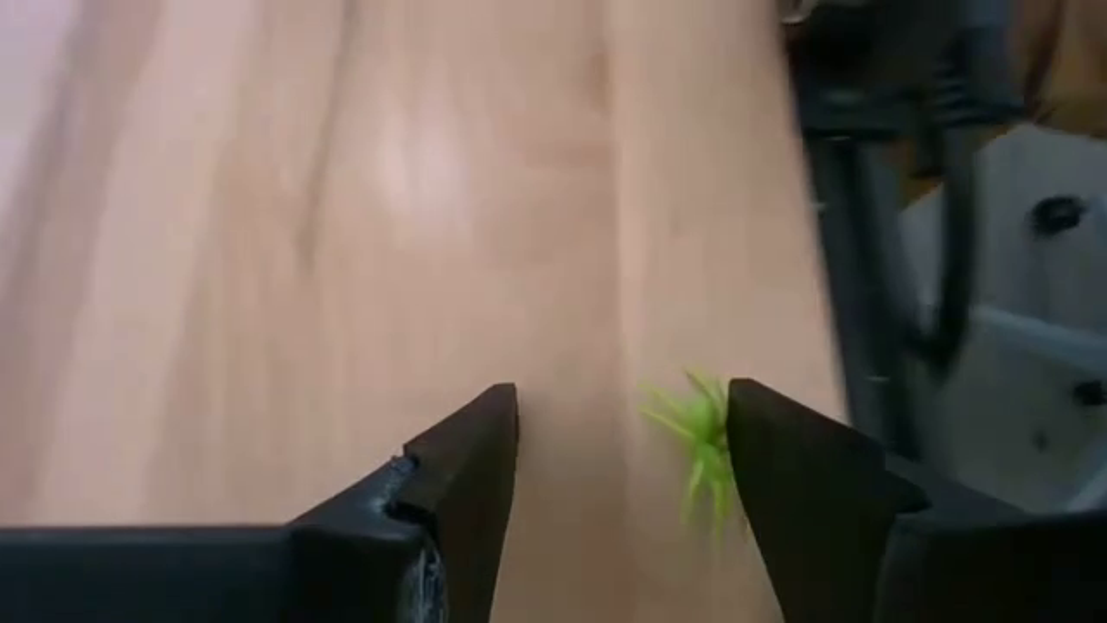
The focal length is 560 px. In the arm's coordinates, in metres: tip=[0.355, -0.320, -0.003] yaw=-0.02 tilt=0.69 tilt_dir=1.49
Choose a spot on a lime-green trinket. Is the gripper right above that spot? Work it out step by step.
Lime-green trinket: pixel (696, 445)
Where the gripper would land: (609, 415)
Error right in the image: about 0.016 m
Error up in the image: about -0.006 m
Image right, in the arm's axes = (cos(yaw), sin(yaw)) = (cos(-0.02), sin(-0.02)) = (1.000, -0.020)
Image up, in the arm's axes = (-sin(yaw), cos(yaw)) = (0.020, 1.000)
Move = error right * image right + error up * image up = 0.016 * (1.000, -0.020) + (-0.006) * (0.020, 1.000) = (0.016, -0.006) m
Goal = tip + move = (0.355, -0.320) + (0.016, -0.006) = (0.371, -0.326) m
Length of the move = sqrt(0.016^2 + (-0.006)^2) = 0.017 m
Lined up (within 0.02 m)? 0.017 < 0.02, so yes
